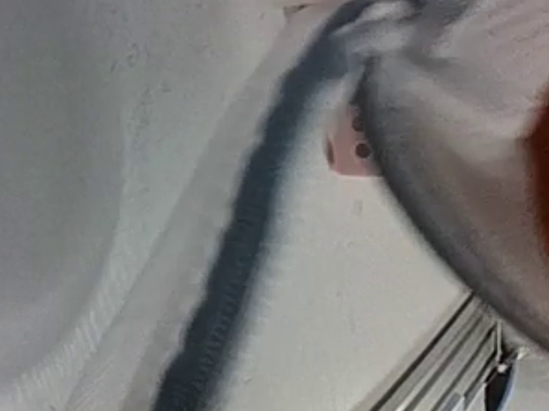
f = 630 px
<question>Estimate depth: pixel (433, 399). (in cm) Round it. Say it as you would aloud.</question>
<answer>forty-eight centimetres</answer>
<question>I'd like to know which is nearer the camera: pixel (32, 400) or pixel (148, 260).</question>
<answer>pixel (32, 400)</answer>
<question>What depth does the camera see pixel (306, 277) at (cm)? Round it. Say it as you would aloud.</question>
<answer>thirty-five centimetres</answer>
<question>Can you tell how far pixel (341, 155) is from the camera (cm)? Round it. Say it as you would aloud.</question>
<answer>thirty-five centimetres</answer>
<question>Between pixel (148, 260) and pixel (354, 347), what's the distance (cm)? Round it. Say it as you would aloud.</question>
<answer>eighteen centimetres</answer>
